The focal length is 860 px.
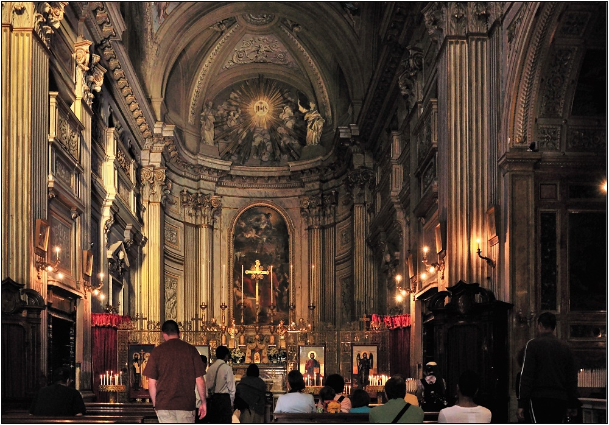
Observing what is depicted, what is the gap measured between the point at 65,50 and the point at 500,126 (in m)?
9.11

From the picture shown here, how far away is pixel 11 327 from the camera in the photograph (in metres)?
13.6

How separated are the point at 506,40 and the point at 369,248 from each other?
15773 millimetres

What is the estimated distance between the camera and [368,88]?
86.6 feet

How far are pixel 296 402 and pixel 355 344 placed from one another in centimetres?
1356

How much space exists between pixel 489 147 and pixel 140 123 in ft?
50.2

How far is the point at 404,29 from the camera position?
67.7 ft

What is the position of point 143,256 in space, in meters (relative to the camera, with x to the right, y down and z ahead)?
(-5.40, 1.46, 28.92)

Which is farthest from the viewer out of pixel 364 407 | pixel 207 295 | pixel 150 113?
pixel 207 295

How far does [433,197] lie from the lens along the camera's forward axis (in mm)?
17828

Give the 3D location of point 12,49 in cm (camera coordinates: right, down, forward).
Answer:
(-488, -273, 1441)

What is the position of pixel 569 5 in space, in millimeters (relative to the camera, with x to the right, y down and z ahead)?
(3809, -2985, 12422)

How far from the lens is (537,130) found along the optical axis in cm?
1395

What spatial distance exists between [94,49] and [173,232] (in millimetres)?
12556

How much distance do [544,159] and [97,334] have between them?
12.1 metres

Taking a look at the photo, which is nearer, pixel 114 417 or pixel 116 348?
pixel 114 417

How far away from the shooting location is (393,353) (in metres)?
23.6

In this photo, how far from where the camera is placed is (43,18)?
585 inches

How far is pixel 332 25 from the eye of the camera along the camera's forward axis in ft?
102

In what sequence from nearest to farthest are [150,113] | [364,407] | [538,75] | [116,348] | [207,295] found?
1. [364,407]
2. [538,75]
3. [116,348]
4. [150,113]
5. [207,295]

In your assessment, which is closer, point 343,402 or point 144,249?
point 343,402

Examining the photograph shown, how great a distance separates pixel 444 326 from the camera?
587 inches

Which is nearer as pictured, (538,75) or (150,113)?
(538,75)
